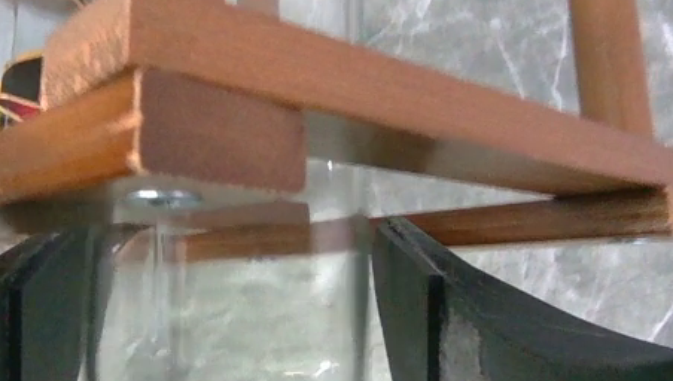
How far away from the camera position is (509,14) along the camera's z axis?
305 millimetres

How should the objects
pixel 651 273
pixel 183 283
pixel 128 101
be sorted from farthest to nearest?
1. pixel 651 273
2. pixel 183 283
3. pixel 128 101

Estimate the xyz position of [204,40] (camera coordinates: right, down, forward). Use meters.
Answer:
(-0.011, -0.013, 0.054)

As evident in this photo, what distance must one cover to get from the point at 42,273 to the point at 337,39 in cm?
7.2

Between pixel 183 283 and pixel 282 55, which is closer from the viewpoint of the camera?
pixel 282 55

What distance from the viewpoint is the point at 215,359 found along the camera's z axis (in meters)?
0.13

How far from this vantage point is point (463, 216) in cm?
14.5

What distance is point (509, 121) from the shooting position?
0.09 metres

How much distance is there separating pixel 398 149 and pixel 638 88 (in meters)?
0.07

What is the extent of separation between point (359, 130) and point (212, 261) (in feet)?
0.21

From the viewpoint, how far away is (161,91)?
0.05 metres

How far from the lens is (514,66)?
0.990 feet

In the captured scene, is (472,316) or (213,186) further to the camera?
(472,316)

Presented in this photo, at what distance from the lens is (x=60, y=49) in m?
0.06

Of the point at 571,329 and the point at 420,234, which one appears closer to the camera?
the point at 571,329

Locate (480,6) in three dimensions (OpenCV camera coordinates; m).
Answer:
(0.066, -0.086, 0.305)

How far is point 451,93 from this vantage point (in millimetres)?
77

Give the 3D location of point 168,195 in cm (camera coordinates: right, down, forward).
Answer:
(-1.7, 0.1, 6.3)

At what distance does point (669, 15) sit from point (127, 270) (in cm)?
28.4

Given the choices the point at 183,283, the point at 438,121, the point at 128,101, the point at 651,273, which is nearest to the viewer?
the point at 128,101

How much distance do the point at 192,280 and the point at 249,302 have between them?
12 mm

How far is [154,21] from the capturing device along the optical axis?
0.167 ft

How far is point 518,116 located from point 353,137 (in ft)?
0.09
